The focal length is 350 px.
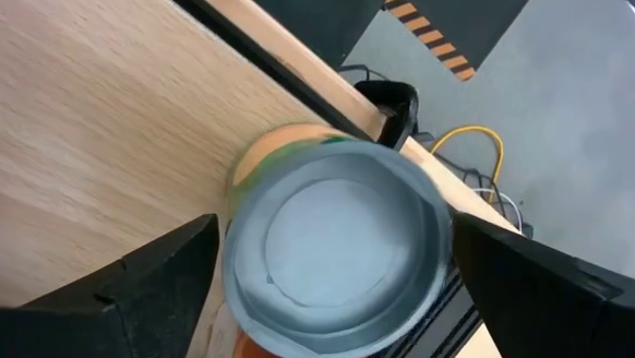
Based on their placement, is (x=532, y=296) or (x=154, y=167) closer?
(x=532, y=296)

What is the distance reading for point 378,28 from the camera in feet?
3.621

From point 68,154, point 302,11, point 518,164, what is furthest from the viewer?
point 518,164

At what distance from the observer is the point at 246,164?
0.137 meters

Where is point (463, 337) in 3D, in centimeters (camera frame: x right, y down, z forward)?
(15.0, 16.4, 37.0)

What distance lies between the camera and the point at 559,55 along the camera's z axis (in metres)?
1.292

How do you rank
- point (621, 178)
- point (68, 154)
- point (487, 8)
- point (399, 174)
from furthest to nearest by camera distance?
point (621, 178)
point (487, 8)
point (68, 154)
point (399, 174)

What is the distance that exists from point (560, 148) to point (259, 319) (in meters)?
1.614

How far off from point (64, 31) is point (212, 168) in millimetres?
69

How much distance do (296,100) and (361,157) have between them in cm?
4.9

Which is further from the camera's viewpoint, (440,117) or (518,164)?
(518,164)

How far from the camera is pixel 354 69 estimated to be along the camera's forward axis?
1.104 m

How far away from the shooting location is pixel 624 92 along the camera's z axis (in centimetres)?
140.3

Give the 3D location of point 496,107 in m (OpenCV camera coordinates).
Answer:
(0.642, -0.257, 1.281)

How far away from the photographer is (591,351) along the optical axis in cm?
6.2

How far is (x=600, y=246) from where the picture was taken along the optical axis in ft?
5.175

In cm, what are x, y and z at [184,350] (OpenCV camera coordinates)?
(-3.2, 4.1, 8.5)

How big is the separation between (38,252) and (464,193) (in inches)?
12.91

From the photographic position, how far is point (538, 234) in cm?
147.3

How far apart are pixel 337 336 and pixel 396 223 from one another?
0.044m

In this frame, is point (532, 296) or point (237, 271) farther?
point (237, 271)

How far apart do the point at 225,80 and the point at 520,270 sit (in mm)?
115

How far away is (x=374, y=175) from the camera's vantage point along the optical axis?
0.368ft
